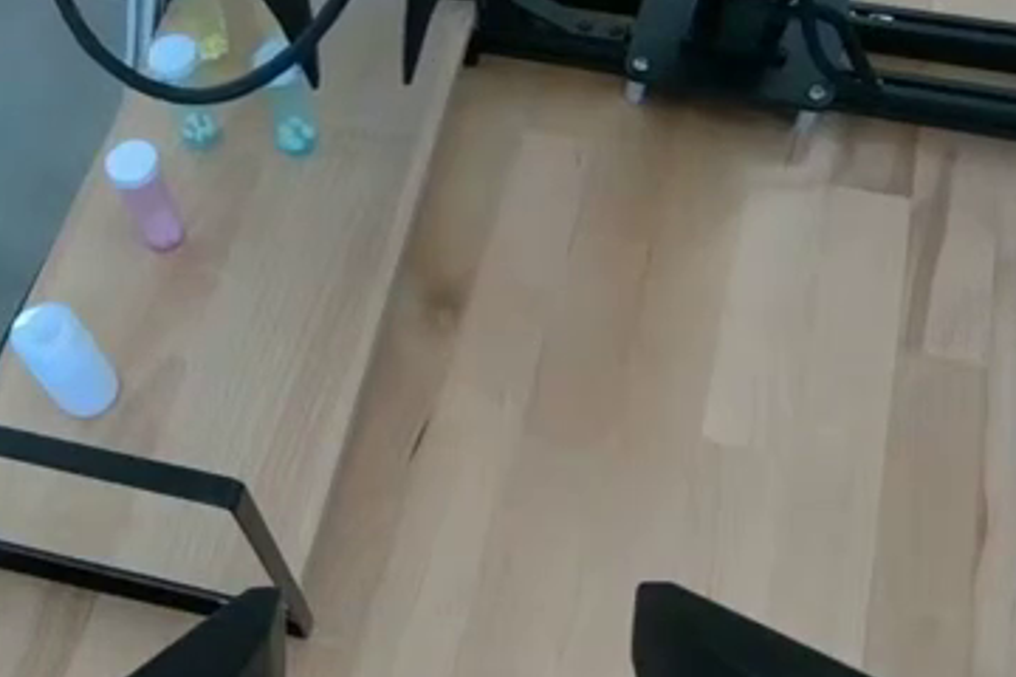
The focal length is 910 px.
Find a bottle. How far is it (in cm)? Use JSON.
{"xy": [134, 165], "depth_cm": 46.0}
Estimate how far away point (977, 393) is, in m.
0.488
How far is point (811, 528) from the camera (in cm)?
46.6
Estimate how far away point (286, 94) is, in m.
0.506
